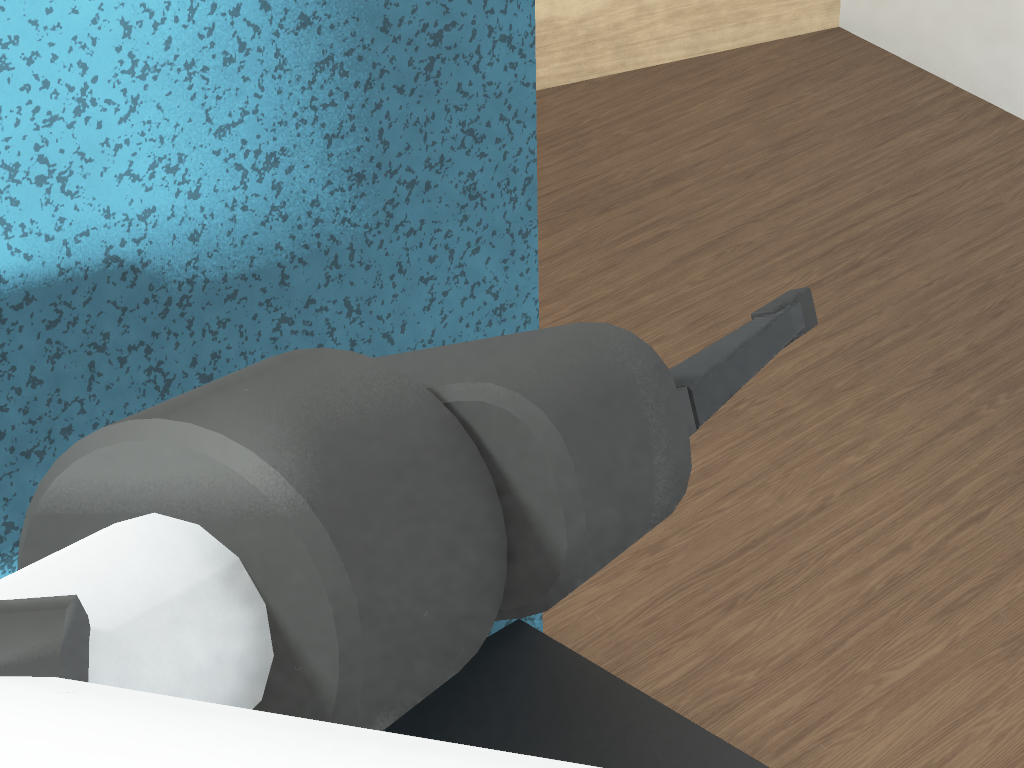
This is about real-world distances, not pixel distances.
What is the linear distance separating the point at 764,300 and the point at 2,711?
2.683 meters

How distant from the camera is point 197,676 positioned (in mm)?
323

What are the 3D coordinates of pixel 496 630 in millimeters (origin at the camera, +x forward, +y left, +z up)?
(734, 6, -88)

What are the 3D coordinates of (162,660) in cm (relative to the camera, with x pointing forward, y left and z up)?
(31.6, 5.4, -4.2)

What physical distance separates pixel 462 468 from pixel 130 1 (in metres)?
0.213

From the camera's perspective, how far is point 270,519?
336 millimetres

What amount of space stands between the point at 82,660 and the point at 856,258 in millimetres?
2784

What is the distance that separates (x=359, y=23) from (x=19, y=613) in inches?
13.15

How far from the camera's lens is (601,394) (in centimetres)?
39.8

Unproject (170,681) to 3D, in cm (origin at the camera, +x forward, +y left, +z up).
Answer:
(31.7, 5.3, -4.6)

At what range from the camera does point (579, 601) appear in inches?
89.85

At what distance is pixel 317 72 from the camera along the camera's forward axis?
58.4cm

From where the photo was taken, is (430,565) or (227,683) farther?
(430,565)

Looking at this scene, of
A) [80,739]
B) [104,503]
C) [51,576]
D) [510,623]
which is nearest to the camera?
[80,739]

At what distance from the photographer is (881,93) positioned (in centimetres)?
357.3

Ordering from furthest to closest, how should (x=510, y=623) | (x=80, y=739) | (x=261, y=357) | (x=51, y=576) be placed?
(x=510, y=623)
(x=261, y=357)
(x=51, y=576)
(x=80, y=739)

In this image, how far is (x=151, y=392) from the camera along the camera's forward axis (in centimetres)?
58.2

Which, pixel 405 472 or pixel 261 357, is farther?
pixel 261 357

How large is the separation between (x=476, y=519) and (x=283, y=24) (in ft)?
0.782

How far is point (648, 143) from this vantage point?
339.9cm

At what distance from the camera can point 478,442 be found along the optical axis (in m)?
0.384

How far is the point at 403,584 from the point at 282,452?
0.101ft
